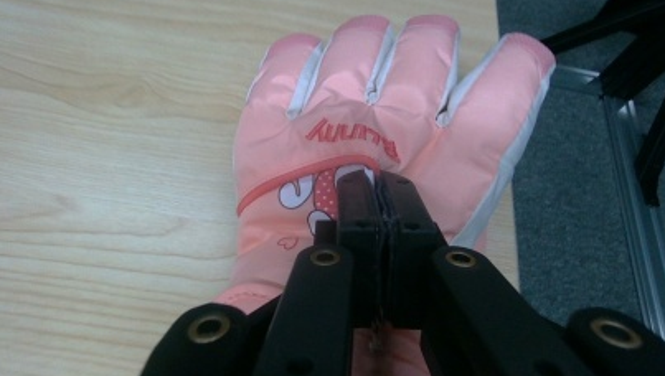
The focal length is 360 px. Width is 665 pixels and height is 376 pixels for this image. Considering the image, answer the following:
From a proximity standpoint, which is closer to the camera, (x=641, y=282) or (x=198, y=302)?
(x=198, y=302)

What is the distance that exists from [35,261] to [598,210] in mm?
1063

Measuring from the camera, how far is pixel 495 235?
0.519 ft

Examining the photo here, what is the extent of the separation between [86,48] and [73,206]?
9.2 cm

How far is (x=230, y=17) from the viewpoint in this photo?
0.675ft

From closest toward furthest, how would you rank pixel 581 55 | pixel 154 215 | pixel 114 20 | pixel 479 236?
pixel 479 236
pixel 154 215
pixel 114 20
pixel 581 55

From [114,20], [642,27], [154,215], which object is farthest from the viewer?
[642,27]

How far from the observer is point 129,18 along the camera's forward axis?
20.0 cm

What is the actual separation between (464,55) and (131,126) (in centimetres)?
18.3

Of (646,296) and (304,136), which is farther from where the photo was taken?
(646,296)

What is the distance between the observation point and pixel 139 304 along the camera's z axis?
0.135m

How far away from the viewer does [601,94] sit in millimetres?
1034

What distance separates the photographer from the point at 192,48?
0.633 ft

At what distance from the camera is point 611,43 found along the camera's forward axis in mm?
1118

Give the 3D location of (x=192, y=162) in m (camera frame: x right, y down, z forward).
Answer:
(-0.063, -0.012, 0.162)

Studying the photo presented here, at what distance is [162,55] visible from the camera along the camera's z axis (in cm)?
18.9

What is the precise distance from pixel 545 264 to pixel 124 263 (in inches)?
34.25

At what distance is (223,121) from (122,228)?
0.212ft

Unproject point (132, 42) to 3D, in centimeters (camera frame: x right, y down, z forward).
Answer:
(-10.7, -7.9, 19.2)

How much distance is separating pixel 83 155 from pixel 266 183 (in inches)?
3.70

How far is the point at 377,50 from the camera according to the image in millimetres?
160

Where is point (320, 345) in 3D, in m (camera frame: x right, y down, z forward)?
(-0.002, 0.022, 0.051)

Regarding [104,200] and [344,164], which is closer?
[344,164]
